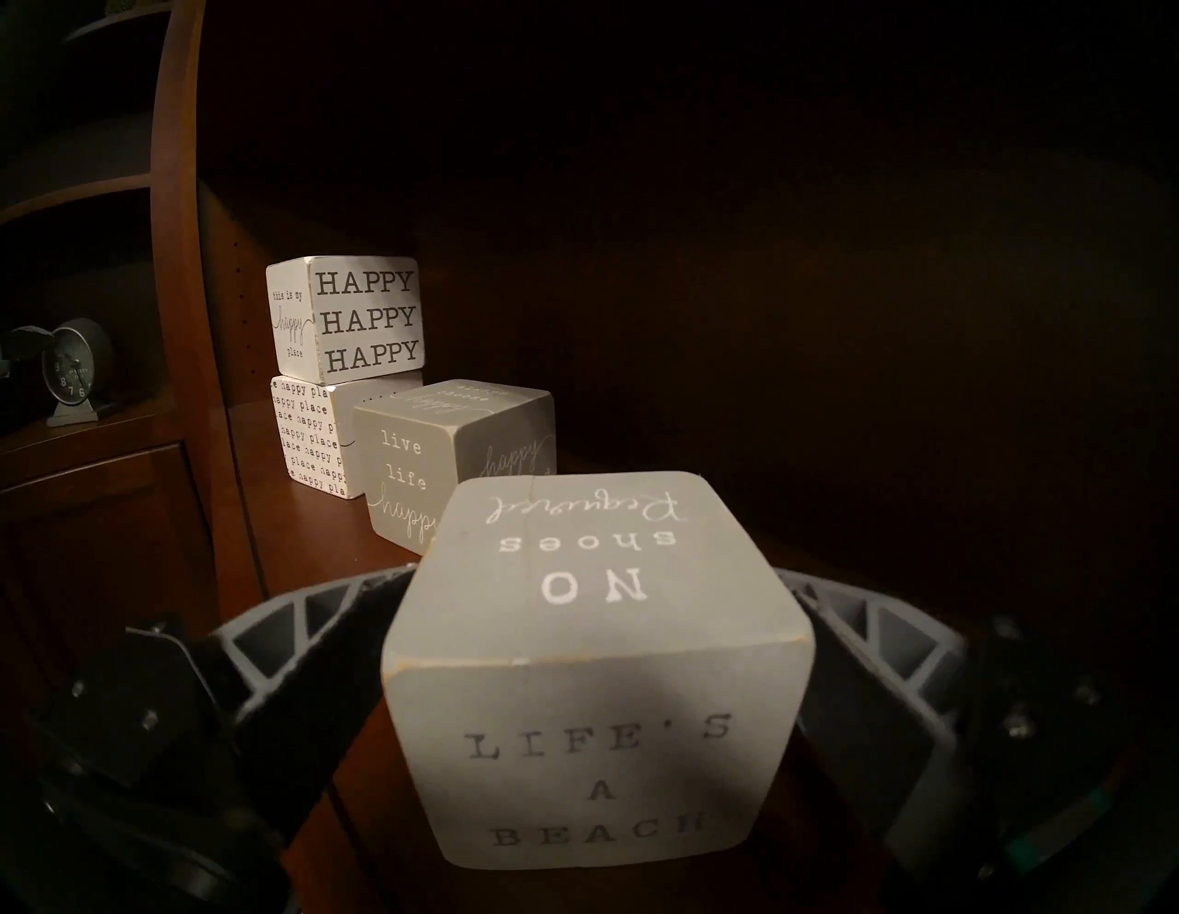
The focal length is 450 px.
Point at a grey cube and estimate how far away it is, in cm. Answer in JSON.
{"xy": [452, 433], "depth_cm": 18.8}
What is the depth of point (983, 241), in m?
0.17
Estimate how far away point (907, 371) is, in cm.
21.6
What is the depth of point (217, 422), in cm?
44.4
